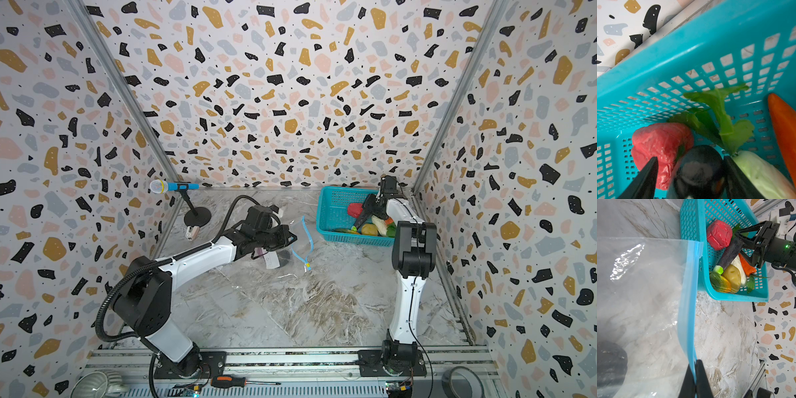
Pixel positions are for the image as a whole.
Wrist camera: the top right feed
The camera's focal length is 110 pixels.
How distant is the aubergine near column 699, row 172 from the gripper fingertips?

~19 millimeters

